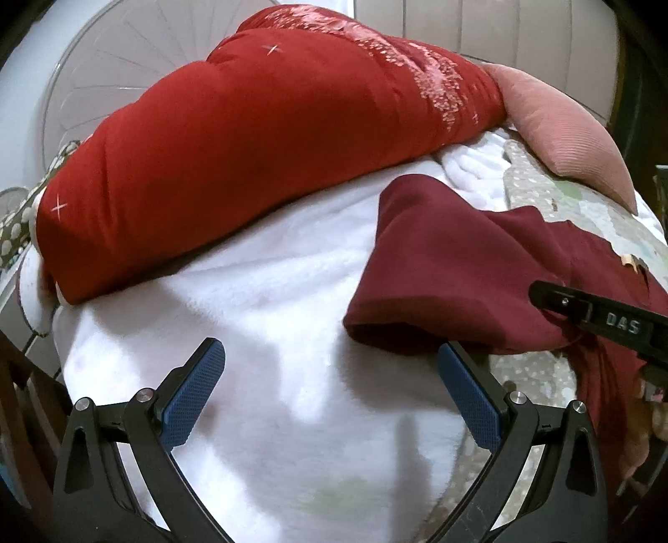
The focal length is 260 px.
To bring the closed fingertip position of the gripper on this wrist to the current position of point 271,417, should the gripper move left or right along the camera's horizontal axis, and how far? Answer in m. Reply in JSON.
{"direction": "left", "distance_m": 0.032}

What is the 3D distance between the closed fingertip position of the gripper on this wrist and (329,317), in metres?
0.036

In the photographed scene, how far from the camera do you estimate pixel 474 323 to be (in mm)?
113

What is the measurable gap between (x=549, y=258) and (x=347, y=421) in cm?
19.4

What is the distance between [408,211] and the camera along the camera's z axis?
0.147 meters

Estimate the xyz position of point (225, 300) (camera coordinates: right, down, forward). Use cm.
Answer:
(-7.3, 1.9, 16.7)

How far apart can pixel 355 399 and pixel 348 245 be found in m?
0.122

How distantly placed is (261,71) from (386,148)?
0.143 m

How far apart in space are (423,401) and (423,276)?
2.79 inches

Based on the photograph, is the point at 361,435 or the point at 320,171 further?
the point at 320,171

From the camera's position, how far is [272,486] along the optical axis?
3.58 inches

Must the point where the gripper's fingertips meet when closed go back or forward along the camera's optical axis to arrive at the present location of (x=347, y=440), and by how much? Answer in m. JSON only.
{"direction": "back", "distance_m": 0.020}

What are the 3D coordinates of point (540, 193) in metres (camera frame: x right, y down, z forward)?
(0.313, -0.119, 0.275)

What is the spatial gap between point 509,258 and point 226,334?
0.196m

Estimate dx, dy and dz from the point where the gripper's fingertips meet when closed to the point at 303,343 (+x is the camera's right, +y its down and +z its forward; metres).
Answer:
(-0.017, 0.008, 0.023)

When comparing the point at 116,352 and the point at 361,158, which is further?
the point at 361,158

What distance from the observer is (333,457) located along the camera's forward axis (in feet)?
0.338

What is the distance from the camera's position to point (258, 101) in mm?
138

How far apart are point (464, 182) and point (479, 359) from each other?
22.0 centimetres

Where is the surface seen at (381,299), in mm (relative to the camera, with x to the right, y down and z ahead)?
(25, 13, 125)

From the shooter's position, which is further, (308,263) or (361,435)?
(308,263)

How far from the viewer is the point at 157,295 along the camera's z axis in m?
0.155

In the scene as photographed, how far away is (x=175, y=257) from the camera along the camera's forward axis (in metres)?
0.192

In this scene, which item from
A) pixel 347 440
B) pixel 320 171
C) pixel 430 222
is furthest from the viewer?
pixel 320 171

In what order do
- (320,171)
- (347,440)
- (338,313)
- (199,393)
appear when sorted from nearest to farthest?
(199,393)
(347,440)
(338,313)
(320,171)

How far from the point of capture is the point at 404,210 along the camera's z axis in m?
0.152

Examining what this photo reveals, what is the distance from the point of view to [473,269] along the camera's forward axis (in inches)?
5.30
